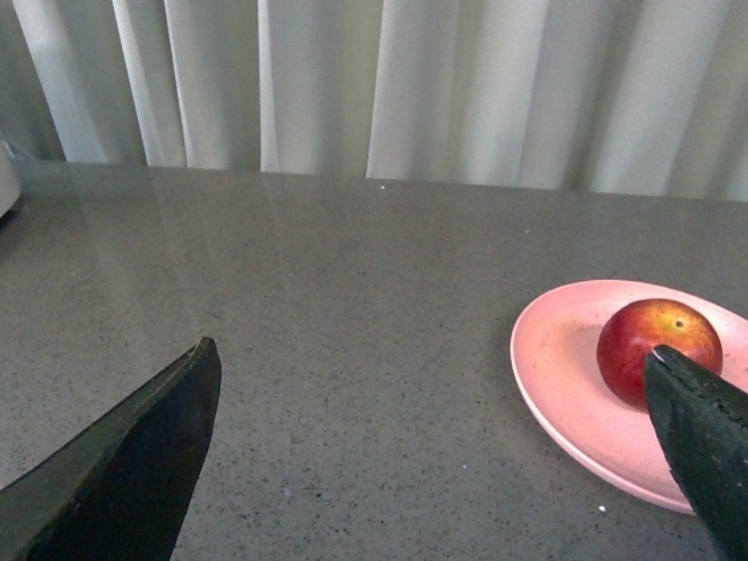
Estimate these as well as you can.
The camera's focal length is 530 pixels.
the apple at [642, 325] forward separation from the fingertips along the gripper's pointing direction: 21.2 cm
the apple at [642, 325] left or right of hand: right
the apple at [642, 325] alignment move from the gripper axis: right by 17.4 cm, down by 15.8 cm
